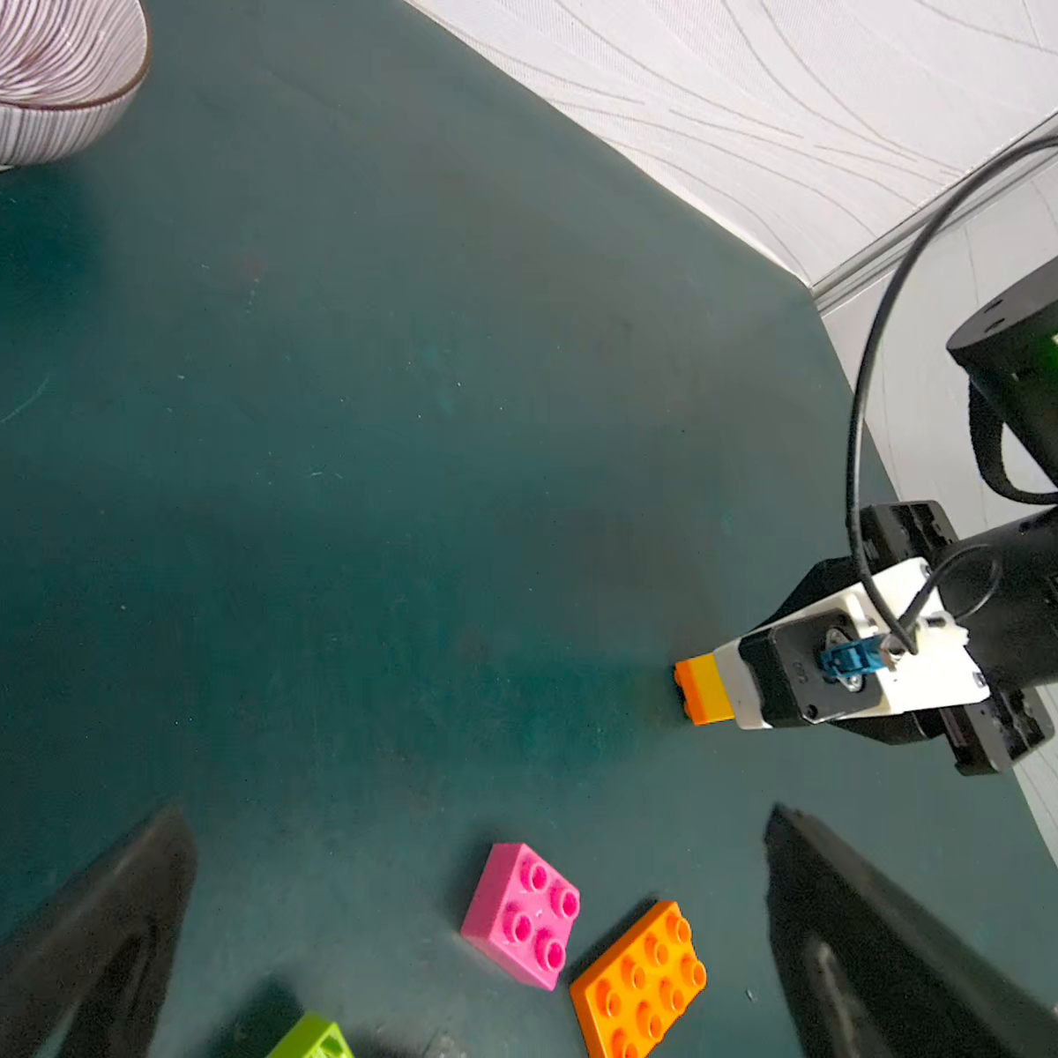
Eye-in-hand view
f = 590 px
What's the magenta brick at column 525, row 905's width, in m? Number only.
0.036
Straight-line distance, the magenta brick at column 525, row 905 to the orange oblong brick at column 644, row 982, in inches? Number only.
2.6
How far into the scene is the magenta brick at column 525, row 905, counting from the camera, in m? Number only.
0.206
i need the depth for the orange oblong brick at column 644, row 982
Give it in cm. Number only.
22.8
